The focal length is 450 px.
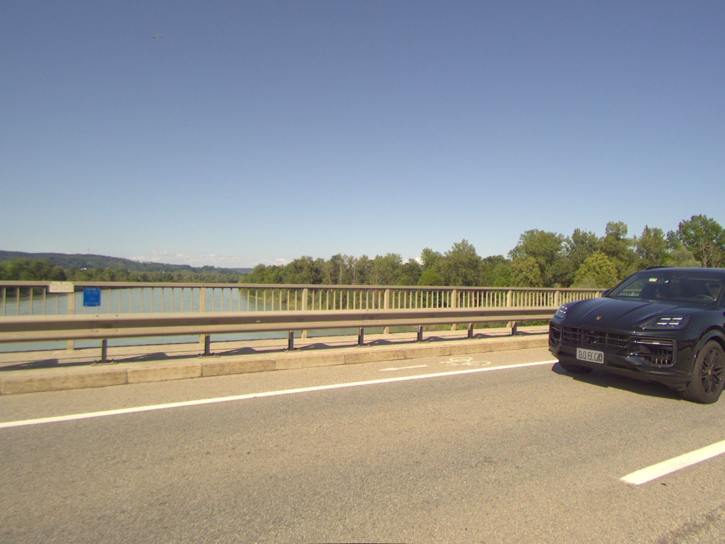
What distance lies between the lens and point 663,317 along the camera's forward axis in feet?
18.6

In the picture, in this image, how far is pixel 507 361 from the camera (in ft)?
25.1

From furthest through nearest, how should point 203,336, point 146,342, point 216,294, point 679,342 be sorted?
point 216,294, point 146,342, point 203,336, point 679,342

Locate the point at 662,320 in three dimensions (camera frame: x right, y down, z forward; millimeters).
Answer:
(3804, 596, 5646)

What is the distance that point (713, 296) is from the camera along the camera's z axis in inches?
275

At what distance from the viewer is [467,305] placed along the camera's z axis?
423 inches

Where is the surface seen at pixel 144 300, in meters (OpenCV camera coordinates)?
(-3.50, 0.44, 7.16)

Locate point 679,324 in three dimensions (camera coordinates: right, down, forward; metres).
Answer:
(3.99, 0.63, 5.59)

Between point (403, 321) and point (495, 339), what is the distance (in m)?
2.20

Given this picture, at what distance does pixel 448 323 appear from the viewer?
34.6 feet

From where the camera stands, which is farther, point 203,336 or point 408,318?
point 408,318

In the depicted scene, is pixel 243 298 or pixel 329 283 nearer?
pixel 243 298

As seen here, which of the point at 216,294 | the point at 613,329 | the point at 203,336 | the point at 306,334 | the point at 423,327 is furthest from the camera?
the point at 423,327

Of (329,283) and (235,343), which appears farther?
(329,283)

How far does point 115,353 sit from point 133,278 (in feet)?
4.08

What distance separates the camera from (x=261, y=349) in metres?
7.05

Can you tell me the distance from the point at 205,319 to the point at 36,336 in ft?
6.39

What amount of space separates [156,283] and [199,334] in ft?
3.58

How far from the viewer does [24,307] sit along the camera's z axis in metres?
6.41

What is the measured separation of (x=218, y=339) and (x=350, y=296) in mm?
2734

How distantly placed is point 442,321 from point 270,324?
3471 millimetres

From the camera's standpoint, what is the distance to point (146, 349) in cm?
675

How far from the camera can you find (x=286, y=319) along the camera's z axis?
22.9ft
